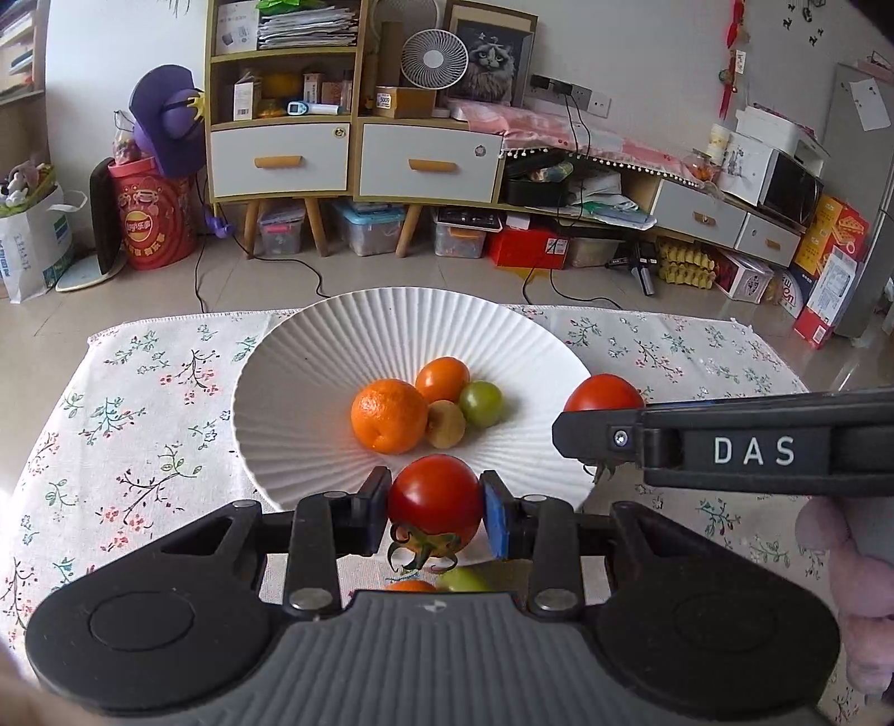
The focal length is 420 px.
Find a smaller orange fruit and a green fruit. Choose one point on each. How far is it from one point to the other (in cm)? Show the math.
Smaller orange fruit: at (443, 380), depth: about 24.7 cm
Green fruit: at (481, 402), depth: about 23.7 cm
Gap across the image: about 2.5 cm
Depth gap = 24.7 - 23.7 = 1.0 cm
Straight-line distance = sqrt(gap across the image^2 + depth gap^2) = sqrt(2.5^2 + 1.0^2) = 2.7 cm
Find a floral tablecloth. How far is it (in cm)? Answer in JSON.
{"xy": [140, 419], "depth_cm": 23.0}
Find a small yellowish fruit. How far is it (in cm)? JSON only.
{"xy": [446, 425], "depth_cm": 22.8}
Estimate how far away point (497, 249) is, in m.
1.161
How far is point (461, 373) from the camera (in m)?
0.252
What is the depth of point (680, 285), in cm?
132.6
